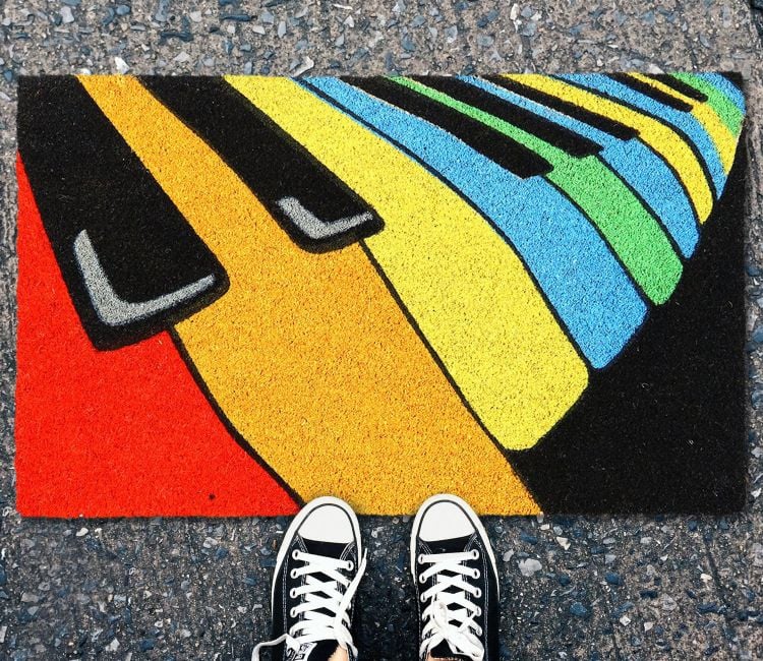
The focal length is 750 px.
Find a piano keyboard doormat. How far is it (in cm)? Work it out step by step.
Pixel: (377, 292)
Opposite edges: (21, 297), (739, 292)
Apparent size = √((739 - 21)² + (297 - 292)²) = 718 px
Real size ≈ 74.0 cm
Distance = focal length · real size / apparent size = 750 · 74.0 / 718 = 77.3 cm
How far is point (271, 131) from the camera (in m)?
0.784
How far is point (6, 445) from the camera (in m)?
0.769
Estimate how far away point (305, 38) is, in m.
0.794
